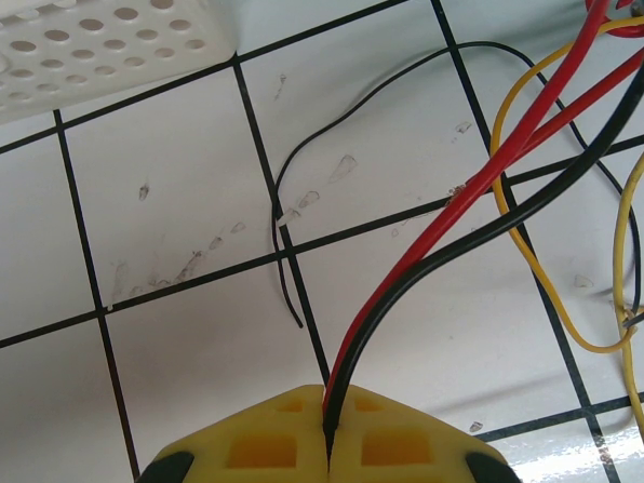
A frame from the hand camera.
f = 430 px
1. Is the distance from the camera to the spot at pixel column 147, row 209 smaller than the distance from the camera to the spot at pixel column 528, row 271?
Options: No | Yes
No
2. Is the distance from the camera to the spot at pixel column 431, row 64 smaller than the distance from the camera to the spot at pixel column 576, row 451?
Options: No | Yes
No
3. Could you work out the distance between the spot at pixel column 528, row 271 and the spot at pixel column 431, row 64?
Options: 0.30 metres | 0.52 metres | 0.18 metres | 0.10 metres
0.10 metres
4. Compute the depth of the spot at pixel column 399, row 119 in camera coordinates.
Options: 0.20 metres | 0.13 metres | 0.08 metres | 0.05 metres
0.20 metres
